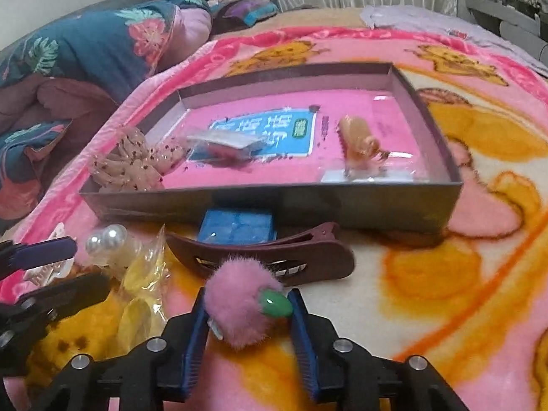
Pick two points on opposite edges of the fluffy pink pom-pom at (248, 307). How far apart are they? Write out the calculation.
Actual size ~ 3.4 cm
Edges: (212, 275), (270, 326)
Size in pixels = sqrt((270 - 212)**2 + (326 - 275)**2) = 77 px
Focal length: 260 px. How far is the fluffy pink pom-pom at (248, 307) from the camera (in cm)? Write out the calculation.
Distance from the camera = focal length * actual size / size in pixels = 260 * 3.4 / 77 = 11.5 cm
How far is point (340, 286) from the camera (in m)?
0.13
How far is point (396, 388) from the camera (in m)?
0.06
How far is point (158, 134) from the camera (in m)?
0.31
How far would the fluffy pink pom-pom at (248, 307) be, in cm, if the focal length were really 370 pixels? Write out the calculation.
Distance from the camera = focal length * actual size / size in pixels = 370 * 3.4 / 77 = 16.3 cm
